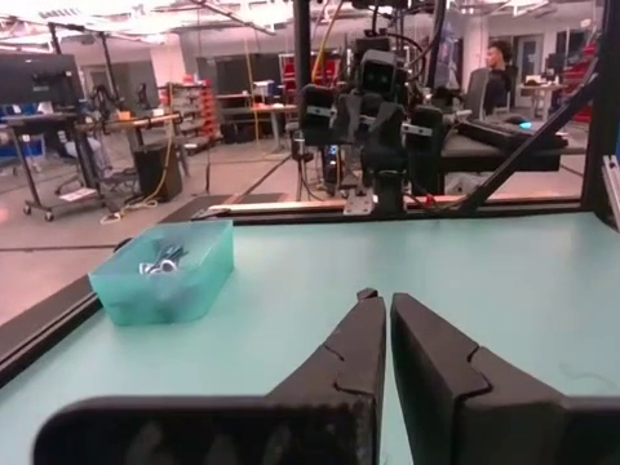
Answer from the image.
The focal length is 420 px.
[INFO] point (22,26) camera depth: 3.89m
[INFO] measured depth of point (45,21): 3.88m
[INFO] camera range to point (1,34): 3.88m
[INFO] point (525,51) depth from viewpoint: 3.40m
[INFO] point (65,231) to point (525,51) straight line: 3.88m
